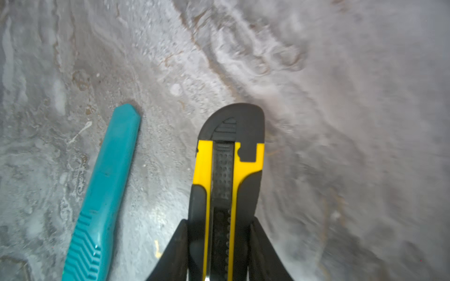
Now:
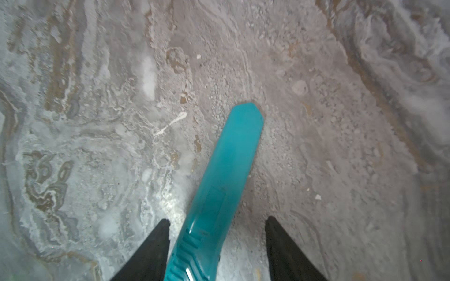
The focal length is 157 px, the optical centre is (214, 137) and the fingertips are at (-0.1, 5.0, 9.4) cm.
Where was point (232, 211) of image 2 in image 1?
[116, 190]
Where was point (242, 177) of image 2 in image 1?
[123, 162]
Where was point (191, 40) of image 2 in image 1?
[91, 63]
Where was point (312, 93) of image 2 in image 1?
[185, 93]
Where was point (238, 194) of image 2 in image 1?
[122, 176]
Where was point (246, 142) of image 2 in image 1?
[125, 135]
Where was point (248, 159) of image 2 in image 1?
[128, 148]
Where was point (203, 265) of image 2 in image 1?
[95, 238]
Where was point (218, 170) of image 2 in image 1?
[104, 160]
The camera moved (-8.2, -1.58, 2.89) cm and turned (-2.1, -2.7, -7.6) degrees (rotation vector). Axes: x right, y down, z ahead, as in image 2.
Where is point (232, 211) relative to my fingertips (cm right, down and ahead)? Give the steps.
In image 1: (116, 190)
Lens distortion: small
Corrected for the turn = (116, 190) rotated by (2.1, 2.7, 7.6) degrees = (121, 170)
Shift in x = 121 - 232 = -111 px
Pixels from centre = 121 - 214 = -93 px
Depth = (focal length · move right - pixels from centre · move ahead) / shift = (157 · (-8.2) - (-93) · 2.89) / (-111) = (-1287.4 - (-268.77)) / (-111) = -1018.63 / (-111) = 9.2 cm
Right of the camera ≈ 1.1 cm
Down from the camera ≈ 4.0 cm
Offset = (right, down, depth) - fingertips = (1.1, 4.0, 9.2) - (-0.1, 5.0, 9.4) = (1.2, -1.0, -0.2) cm
If I closed now, would that point be between the fingertips? maybe
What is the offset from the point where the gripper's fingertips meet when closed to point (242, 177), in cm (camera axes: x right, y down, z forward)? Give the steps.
In image 1: (123, 162)
Lens distortion: small
Corrected for the turn = (123, 162) rotated by (2.1, 2.7, 7.6) degrees = (131, 144)
Shift in x = 131 - 242 = -111 px
Pixels from centre = 131 - 214 = -83 px
Depth = (focal length · move right - pixels from centre · move ahead) / shift = (157 · (-8.2) - (-83) · 2.89) / (-111) = (-1287.4 - (-239.87)) / (-111) = -1047.53 / (-111) = 9.4 cm
Right of the camera = (x - centre x) · depth / focal length = (242 - 214) · 9.4 / 157 = 1.7 cm
Down from the camera = (y - centre y) · depth / focal length = (177 - 137) · 9.4 / 157 = 2.4 cm
Offset = (right, down, depth) - fingertips = (1.7, 2.4, 9.4) - (-0.1, 5.0, 9.4) = (1.8, -2.6, 0.0) cm
If I closed now, would that point be between the fingertips? no
